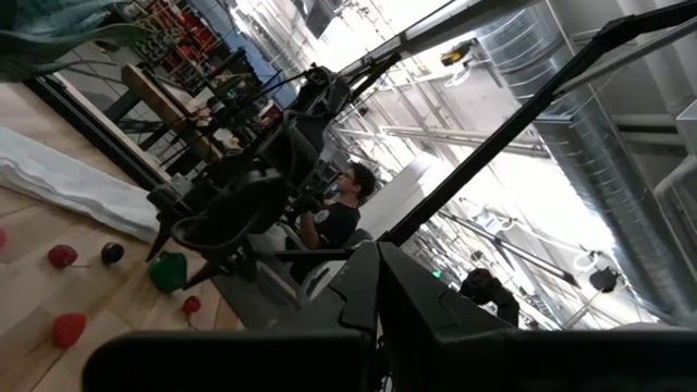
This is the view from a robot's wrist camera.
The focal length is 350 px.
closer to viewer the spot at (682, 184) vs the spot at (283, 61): spot at (682, 184)
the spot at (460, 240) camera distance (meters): 5.11
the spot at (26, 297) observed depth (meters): 0.31
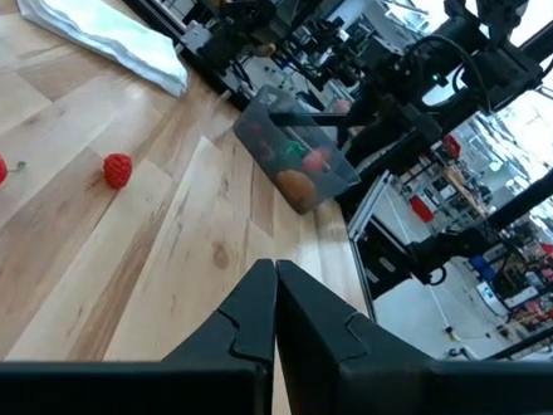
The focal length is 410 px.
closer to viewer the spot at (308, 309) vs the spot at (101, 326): spot at (308, 309)
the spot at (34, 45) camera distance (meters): 0.36
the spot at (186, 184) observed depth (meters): 0.42
